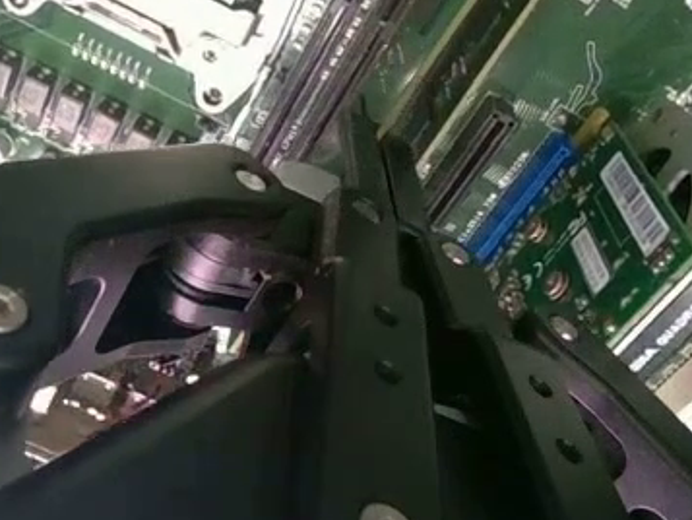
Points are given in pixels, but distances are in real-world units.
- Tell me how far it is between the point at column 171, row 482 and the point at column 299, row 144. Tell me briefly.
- It comes to 14.8cm.
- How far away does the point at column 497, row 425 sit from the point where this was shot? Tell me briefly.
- Around 9.5cm.
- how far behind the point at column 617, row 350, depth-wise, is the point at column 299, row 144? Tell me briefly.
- The gap is 5.3cm.
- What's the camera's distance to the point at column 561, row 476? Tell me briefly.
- It's roughly 8.5cm from the lens.
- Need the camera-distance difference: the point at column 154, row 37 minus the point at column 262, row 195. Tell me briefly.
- 7.2cm, approximately.
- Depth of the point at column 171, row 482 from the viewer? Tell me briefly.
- It's about 7.0cm away.
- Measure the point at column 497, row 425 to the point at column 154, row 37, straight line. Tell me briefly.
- About 14.0cm.
